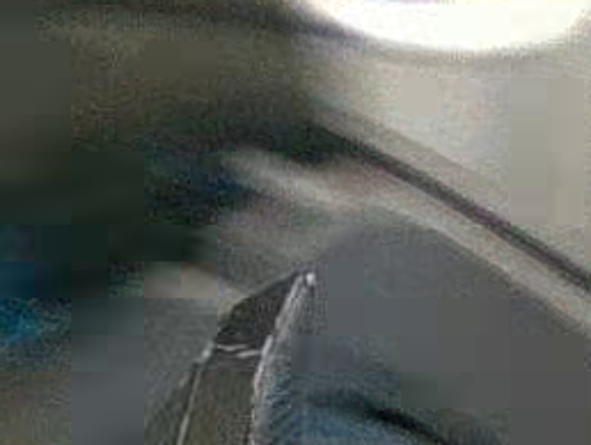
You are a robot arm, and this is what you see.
Is pixel x=282, y=372 less than 5 cm out from the lens? Reply YES or NO. NO.
closer one? pixel x=360, y=237 / pixel x=530, y=292 Pixel x=530, y=292.
Distance of pixel x=479, y=200 from the lens? 33.7 cm.
How far from pixel x=479, y=200 is pixel x=360, y=237? 4.6 cm.
What's the 3D distance pixel x=282, y=372 to pixel x=216, y=354? 0.7 cm.
is pixel x=239, y=310 further away than 8 cm from cam
Reply YES or NO. YES.
